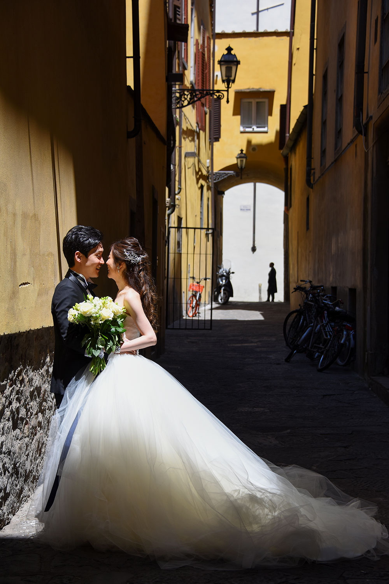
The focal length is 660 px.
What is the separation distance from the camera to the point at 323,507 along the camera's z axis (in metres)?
3.61

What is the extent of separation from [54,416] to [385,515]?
6.75ft

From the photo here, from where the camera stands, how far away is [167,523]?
3.27 m

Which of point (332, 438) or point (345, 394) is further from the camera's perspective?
point (345, 394)

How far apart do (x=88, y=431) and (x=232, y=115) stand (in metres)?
25.1

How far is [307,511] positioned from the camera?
344 cm

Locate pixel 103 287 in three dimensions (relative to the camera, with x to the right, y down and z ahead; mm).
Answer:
(-921, -45, 6684)

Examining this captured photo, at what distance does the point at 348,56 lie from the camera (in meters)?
10.6

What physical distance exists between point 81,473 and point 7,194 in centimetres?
159

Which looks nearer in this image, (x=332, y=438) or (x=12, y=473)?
(x=12, y=473)

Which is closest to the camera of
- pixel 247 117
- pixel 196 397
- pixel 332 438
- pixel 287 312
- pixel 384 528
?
pixel 384 528

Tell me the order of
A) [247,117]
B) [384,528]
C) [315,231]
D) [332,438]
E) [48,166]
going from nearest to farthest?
1. [384,528]
2. [48,166]
3. [332,438]
4. [315,231]
5. [247,117]

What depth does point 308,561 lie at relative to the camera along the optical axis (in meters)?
3.22

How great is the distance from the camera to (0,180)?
362cm

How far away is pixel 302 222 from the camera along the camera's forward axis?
17.9m

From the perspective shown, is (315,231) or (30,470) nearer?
(30,470)

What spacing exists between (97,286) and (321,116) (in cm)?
888

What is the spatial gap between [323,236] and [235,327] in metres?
4.27

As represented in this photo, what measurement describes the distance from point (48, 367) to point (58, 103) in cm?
195

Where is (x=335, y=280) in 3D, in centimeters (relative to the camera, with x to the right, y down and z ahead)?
(249, -20, 1171)

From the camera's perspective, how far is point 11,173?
150 inches

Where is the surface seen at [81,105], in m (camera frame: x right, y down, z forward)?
(-0.97, -1.60, 5.69)

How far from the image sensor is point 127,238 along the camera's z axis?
3.88 meters
